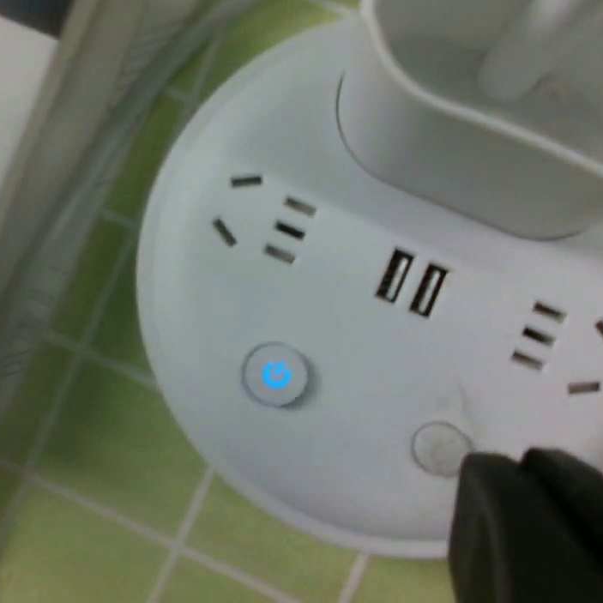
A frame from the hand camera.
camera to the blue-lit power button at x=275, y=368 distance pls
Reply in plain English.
In this image, the depth of the blue-lit power button at x=275, y=368 is roughly 182 mm.

